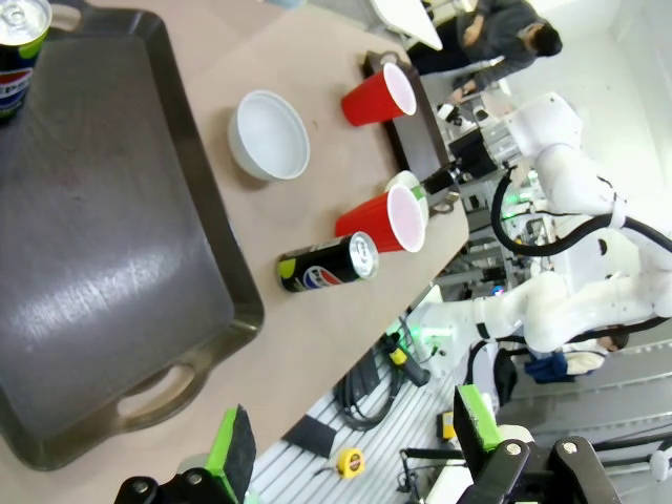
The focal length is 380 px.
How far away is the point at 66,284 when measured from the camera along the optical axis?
0.271 meters

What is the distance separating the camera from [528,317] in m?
0.939

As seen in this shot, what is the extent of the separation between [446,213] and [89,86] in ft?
3.171

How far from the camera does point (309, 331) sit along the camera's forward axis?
0.534 m

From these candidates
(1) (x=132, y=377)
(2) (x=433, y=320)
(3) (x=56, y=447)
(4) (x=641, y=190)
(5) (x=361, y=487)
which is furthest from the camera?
(4) (x=641, y=190)

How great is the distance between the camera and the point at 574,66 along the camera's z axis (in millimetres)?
3270

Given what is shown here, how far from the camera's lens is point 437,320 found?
3.830 feet

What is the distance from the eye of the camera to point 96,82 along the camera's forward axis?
1.008 feet

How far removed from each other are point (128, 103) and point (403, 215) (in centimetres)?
38.9

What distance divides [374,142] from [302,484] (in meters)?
0.710

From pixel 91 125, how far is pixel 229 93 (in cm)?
22.4

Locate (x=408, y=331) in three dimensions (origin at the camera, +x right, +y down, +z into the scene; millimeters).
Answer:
(226, 198, 1035)

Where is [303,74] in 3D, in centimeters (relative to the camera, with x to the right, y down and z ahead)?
(-4.2, -32.7, 61.4)

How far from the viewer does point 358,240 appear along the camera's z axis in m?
0.415

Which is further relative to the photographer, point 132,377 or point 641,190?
point 641,190

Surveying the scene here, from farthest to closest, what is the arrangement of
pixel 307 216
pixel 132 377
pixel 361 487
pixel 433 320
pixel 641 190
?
pixel 641 190 > pixel 433 320 > pixel 361 487 > pixel 307 216 > pixel 132 377

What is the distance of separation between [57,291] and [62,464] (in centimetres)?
14.4

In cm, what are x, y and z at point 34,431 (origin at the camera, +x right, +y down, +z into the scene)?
(-23.7, 13.8, 21.8)

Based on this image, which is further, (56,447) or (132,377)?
(132,377)

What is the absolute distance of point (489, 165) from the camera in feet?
1.825

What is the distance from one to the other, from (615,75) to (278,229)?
464.4 cm

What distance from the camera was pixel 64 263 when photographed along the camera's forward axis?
272 millimetres
